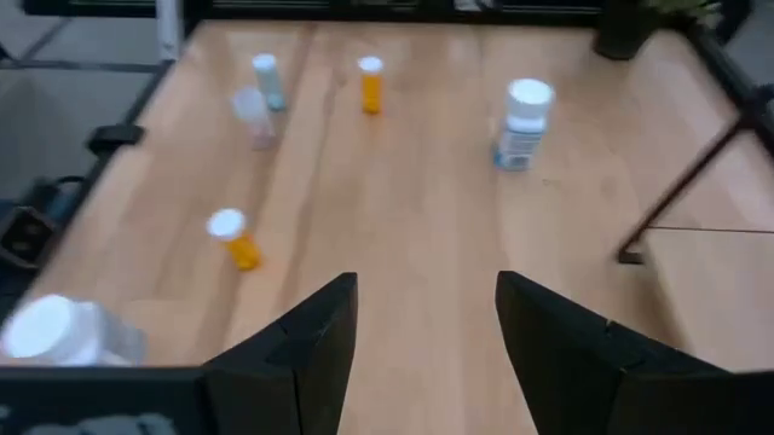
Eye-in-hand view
Relative to where the jaws point in the wrist view, the white bottle seen at (x=63, y=331) is 0.089 m down.
Centering the claw on the white cap seen at (x=530, y=94) means moving it 0.119 m right and 0.037 m up.
Measured against the claw, the white bottle seen at (x=63, y=331) lies left.
